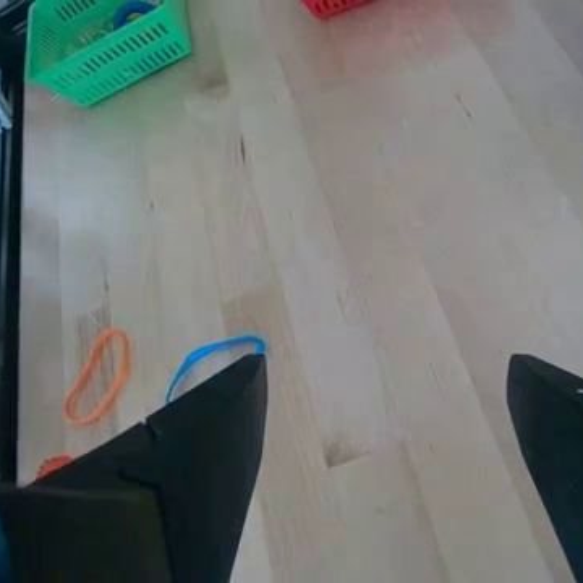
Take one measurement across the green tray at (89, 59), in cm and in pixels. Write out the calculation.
Actual size ≈ 15.3 cm
Edges: (26, 53), (190, 53)
Apparent size = 190 − 26 = 164 px
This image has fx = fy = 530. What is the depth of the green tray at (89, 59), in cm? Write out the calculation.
Depth = focal length × actual size / apparent size = 530 × 15.3 / 164 = 49.4 cm
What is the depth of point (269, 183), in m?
0.396
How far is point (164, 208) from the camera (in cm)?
42.5
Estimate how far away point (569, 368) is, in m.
0.277
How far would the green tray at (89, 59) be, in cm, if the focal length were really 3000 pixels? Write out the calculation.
Depth = focal length × actual size / apparent size = 3000 × 15.3 / 164 = 279.9 cm
